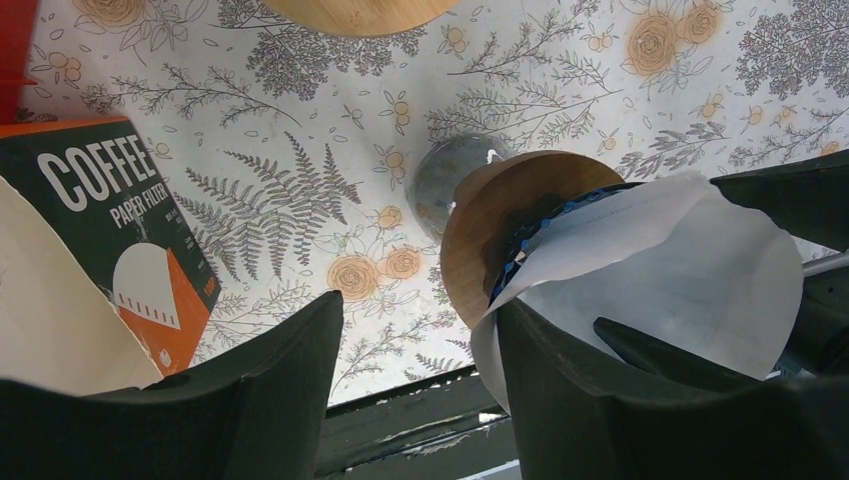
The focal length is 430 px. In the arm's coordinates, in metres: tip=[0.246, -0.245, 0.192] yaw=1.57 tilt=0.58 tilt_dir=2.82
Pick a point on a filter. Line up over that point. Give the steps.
Filter: pixel (691, 270)
Spot straight below the gripper: (372, 191)
Error right in the image ≈ 0.094 m
Error up in the image ≈ 0.010 m (measured in the arm's xy plane; from this camera angle, the point appears below the landing spot)
Image right, in the arm's axes = (cos(yaw), sin(yaw)) = (cos(1.57), sin(1.57)) = (0.001, 1.000)
Image up, in the arm's axes = (-sin(yaw), cos(yaw)) = (-1.000, 0.001)
Move = error right × image right + error up × image up = 0.094 × (0.001, 1.000) + 0.010 × (-1.000, 0.001) = (-0.010, 0.094) m
Goal = tip + move = (0.246, -0.245) + (-0.010, 0.094) = (0.236, -0.151) m
Length of the move = √((-0.010)² + 0.094²) = 0.095 m
Lined up before the move (within 0.02 m)? 0.095 ≥ 0.02, so no
